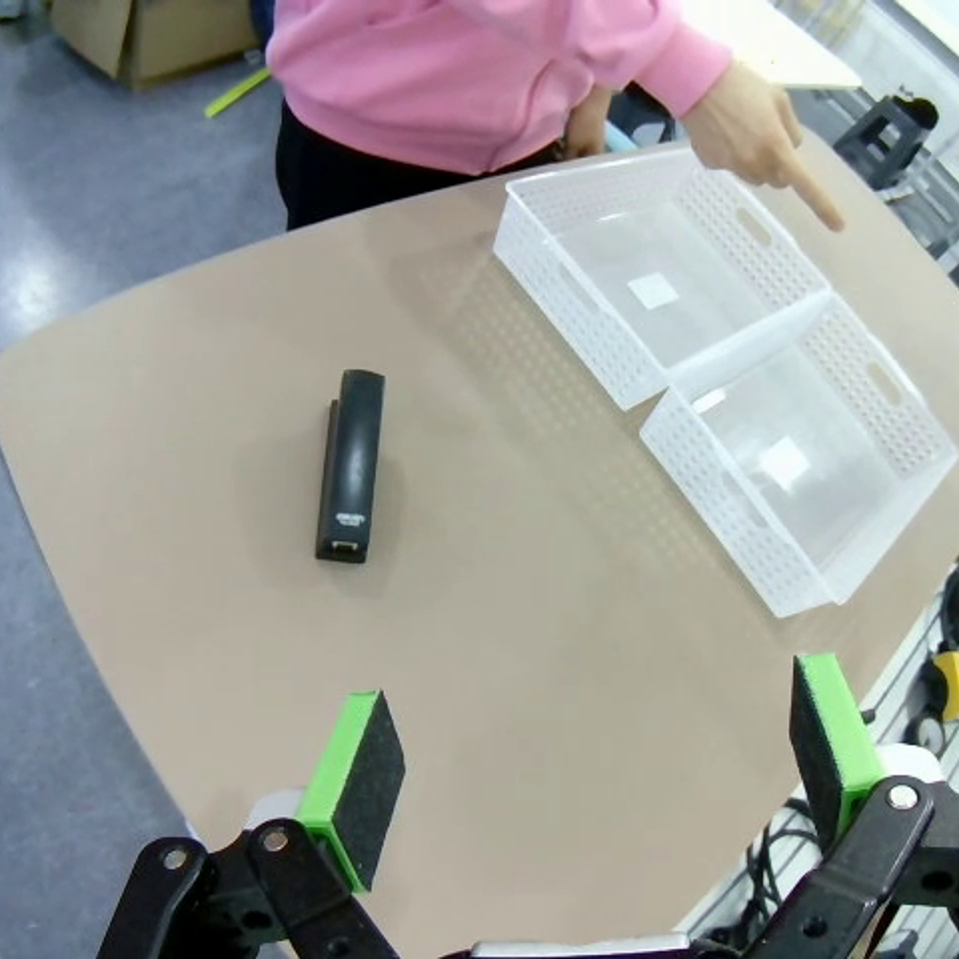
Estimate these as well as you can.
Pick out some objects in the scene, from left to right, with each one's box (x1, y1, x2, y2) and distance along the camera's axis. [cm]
1. black stapler: [316, 370, 386, 563]; 44.1 cm
2. clear plastic bin: [495, 148, 829, 410]; 69.3 cm
3. white plastic basket: [495, 150, 957, 617]; 66.0 cm
4. clear plastic bin: [641, 296, 957, 617]; 66.1 cm
5. black stool: [833, 96, 939, 190]; 289.4 cm

